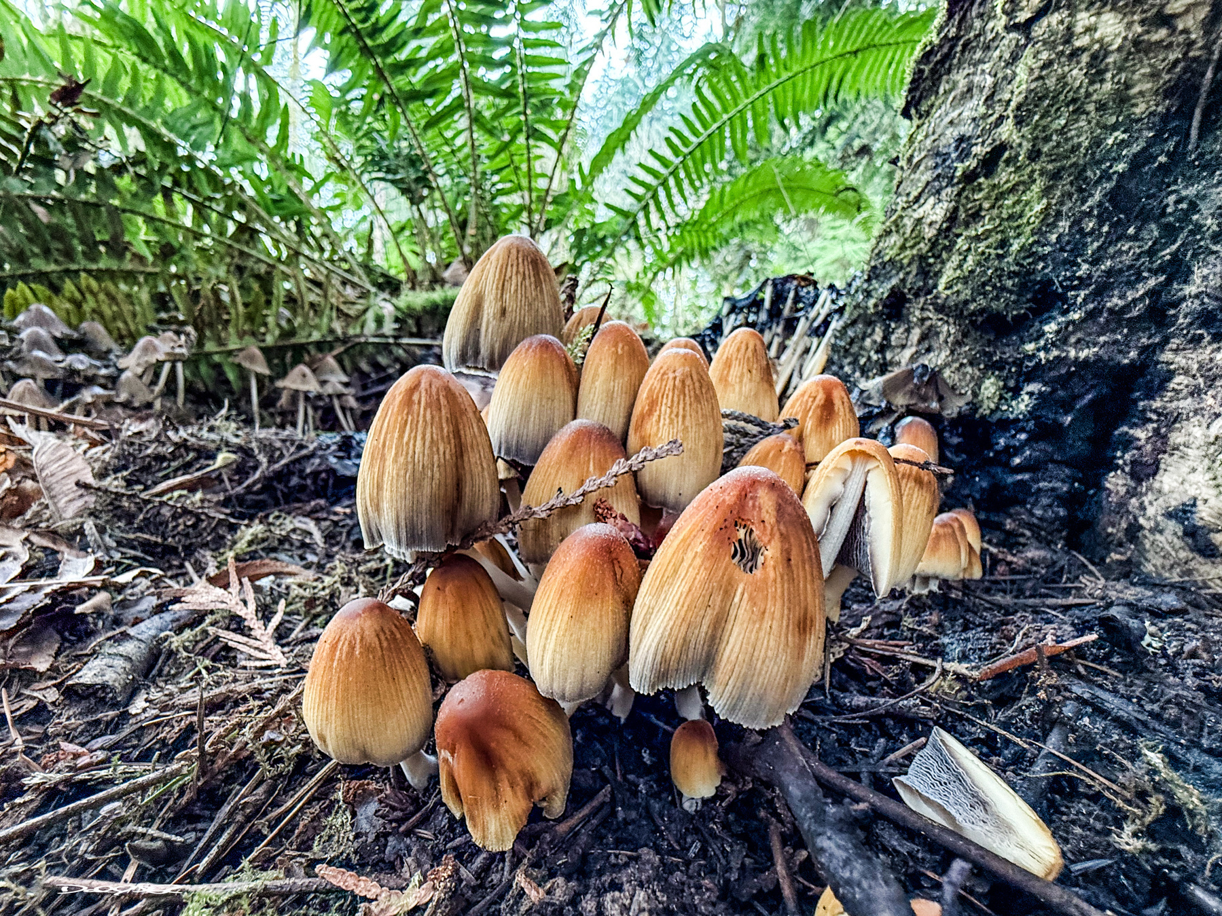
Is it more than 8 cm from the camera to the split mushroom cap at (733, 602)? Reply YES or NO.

YES

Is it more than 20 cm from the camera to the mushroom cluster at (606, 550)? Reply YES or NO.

NO

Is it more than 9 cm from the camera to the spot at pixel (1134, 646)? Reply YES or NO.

YES

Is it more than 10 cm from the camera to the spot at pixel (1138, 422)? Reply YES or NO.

YES

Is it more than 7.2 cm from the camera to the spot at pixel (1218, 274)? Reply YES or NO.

YES

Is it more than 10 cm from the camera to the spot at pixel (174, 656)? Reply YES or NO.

YES

